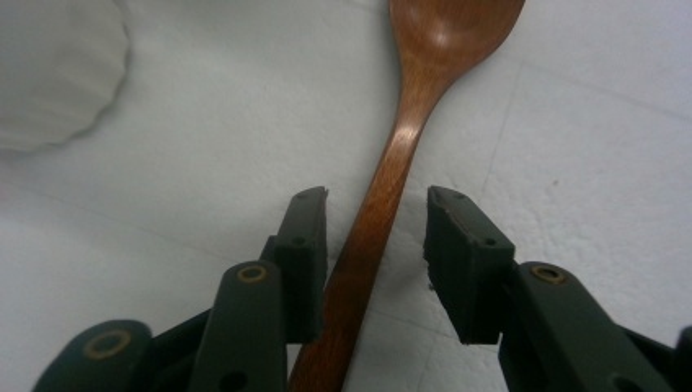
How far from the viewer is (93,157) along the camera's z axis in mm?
112

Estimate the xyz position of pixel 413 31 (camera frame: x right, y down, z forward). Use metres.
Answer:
(0.021, -0.050, 0.108)

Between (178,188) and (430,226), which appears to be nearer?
(430,226)

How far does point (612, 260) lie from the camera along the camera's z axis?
11.5 centimetres

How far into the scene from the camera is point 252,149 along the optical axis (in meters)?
0.114

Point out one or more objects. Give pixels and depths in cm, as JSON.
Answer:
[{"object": "wooden spoon", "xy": [384, 188], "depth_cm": 10.5}]

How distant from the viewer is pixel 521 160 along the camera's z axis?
11.6 centimetres

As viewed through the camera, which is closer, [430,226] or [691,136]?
[430,226]

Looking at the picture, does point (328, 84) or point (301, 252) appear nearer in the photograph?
point (301, 252)

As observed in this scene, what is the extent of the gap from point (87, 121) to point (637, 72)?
178mm

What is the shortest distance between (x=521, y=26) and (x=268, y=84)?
0.286 ft

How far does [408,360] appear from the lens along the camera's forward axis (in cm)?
11.2

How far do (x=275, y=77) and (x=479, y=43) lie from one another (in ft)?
0.213

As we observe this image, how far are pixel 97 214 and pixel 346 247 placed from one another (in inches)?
3.15

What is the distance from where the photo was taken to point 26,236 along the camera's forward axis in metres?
0.111

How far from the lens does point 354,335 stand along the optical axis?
105 millimetres

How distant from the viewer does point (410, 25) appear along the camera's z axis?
108mm

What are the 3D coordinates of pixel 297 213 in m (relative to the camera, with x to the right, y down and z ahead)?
(-0.011, 0.004, 0.080)
